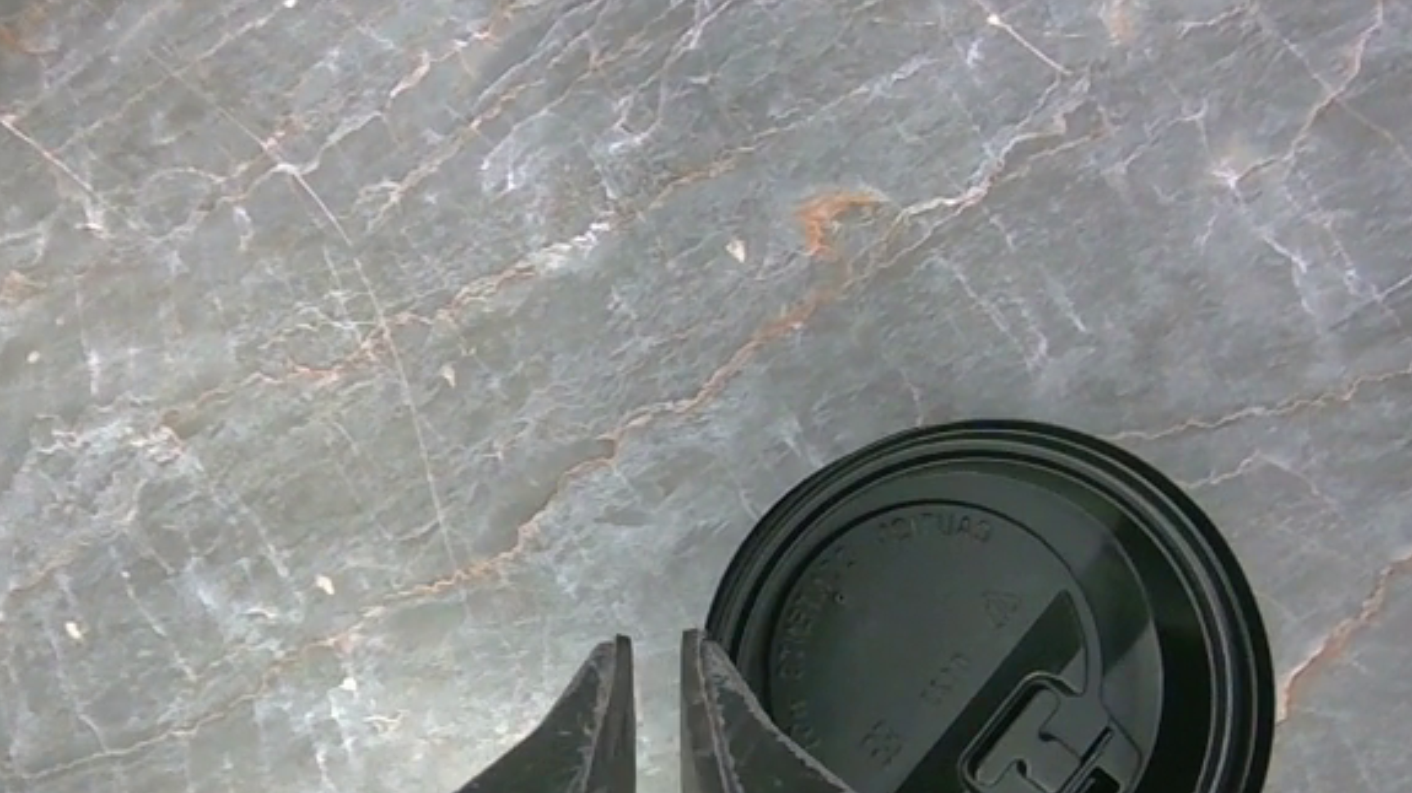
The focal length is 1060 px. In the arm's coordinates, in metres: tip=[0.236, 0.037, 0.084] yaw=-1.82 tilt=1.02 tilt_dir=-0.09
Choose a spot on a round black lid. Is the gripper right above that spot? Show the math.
Round black lid: pixel (995, 639)
Spot straight below the gripper: (752, 663)
Error right in the picture ≈ 0.048 m
Error up in the picture ≈ 0.005 m
Picture right, in the arm's axes = (cos(yaw), sin(yaw)) = (cos(-1.82), sin(-1.82)) = (-0.247, -0.969)
Picture up, in the arm's axes = (-sin(yaw), cos(yaw)) = (0.969, -0.247)
Move = error right · picture right + error up · picture up = 0.048 · (-0.247, -0.969) + 0.005 · (0.969, -0.247) = (-0.007, -0.048) m
Target = tip + move = (0.236, 0.037) + (-0.007, -0.048) = (0.229, -0.011) m
Length of the move = √((-0.007)² + (-0.048)²) = 0.049 m
Lined up (within 0.02 m)? 0.049 ≥ 0.02, so no
